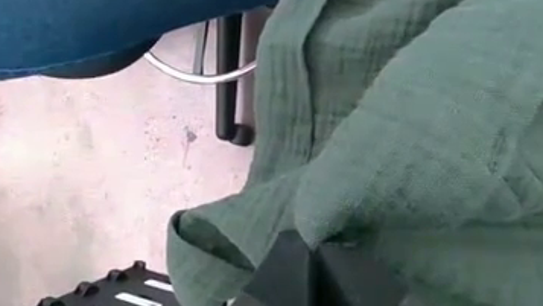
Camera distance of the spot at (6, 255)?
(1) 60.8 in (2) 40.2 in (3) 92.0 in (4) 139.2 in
1
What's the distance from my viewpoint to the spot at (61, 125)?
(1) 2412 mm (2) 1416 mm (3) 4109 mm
2
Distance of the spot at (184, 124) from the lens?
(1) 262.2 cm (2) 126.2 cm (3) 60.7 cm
2
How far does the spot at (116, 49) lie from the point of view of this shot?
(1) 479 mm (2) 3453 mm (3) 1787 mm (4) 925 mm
1
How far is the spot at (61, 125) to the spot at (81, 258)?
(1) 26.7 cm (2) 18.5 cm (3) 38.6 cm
3
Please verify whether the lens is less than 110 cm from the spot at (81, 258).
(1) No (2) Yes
1
